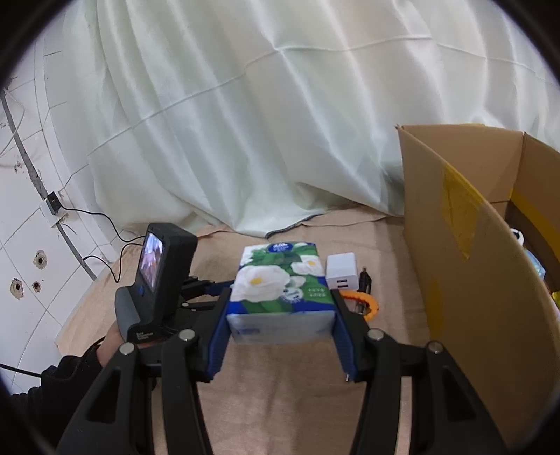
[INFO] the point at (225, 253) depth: 40 cm
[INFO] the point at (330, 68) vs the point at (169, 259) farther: the point at (330, 68)
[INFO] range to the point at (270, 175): 40 cm
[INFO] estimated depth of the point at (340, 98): 25 cm
